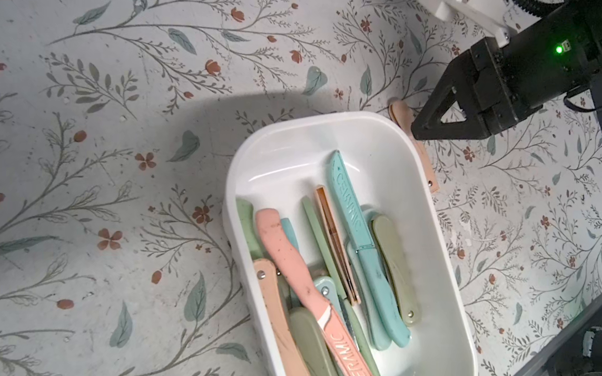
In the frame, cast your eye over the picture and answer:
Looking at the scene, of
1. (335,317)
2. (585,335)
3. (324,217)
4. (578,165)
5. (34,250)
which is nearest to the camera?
(34,250)

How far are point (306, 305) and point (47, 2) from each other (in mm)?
254

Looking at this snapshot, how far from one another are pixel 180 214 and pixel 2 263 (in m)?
0.10

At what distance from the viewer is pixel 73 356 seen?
0.23 metres

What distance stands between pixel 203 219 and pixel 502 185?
0.36 metres

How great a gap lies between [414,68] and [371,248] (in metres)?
0.21

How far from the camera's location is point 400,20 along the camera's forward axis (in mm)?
406

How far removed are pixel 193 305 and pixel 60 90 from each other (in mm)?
155

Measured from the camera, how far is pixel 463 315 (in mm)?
276

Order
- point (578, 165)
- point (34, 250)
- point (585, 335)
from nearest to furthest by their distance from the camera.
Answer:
point (34, 250)
point (585, 335)
point (578, 165)

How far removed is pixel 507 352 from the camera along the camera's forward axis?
369 millimetres

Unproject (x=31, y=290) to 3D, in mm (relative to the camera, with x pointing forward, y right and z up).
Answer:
(226, -154, -57)

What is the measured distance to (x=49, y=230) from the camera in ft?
0.78

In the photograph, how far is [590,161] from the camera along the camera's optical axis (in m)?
0.53

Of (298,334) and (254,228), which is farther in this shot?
(254,228)

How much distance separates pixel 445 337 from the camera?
289 millimetres

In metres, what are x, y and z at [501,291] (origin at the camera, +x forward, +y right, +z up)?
(0.385, 0.241, -0.116)

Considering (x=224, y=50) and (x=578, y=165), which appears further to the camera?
(x=578, y=165)

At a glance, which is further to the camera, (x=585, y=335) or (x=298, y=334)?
(x=585, y=335)

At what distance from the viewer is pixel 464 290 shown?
363mm

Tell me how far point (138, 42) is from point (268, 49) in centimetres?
9.9

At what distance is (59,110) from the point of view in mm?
254

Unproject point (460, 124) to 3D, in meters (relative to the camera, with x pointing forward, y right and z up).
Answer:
(0.311, 0.147, 0.054)
